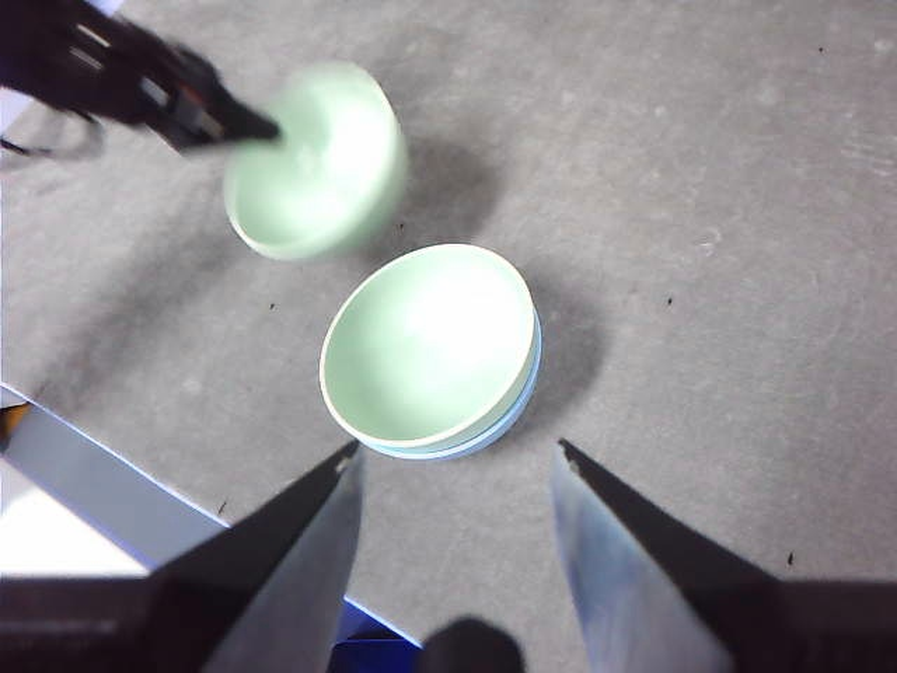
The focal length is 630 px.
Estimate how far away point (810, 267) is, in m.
0.40
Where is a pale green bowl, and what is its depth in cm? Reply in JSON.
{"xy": [306, 195], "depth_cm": 48.8}
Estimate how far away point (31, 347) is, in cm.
56.1
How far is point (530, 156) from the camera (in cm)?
50.5
